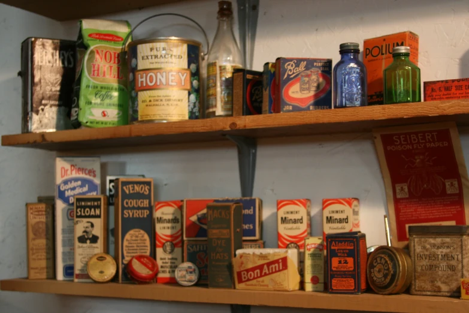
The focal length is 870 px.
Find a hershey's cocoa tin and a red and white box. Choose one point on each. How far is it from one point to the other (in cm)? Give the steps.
Hershey's cocoa tin: pixel (46, 84), depth ≈ 169.8 cm
Red and white box: pixel (168, 238), depth ≈ 162.2 cm
Difference across the image ≈ 38.3 cm
Depth difference = 169.8 - 162.2 = 7.6 cm
Total distance = √(difference across the image² + depth difference²) = √(38.3² + 7.6²) = 39.0 cm
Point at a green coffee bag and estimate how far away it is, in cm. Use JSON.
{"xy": [101, 75], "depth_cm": 166.2}
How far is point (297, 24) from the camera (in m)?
1.63
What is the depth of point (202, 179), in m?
1.70
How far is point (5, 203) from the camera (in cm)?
189.9
